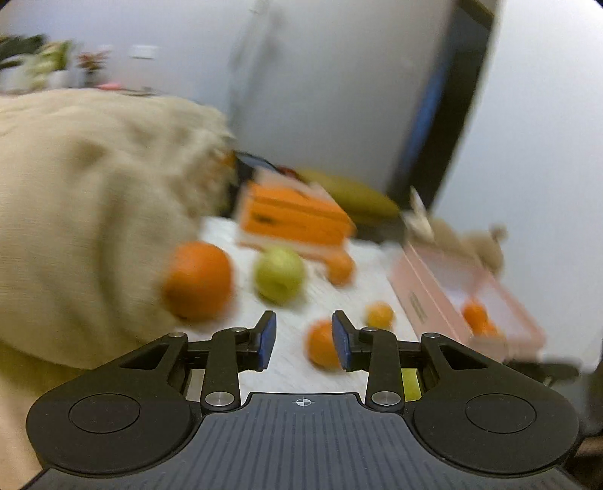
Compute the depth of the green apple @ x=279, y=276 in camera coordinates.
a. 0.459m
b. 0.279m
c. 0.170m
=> b
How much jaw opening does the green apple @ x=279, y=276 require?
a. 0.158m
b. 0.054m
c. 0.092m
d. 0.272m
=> b
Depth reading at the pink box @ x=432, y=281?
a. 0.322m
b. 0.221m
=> a
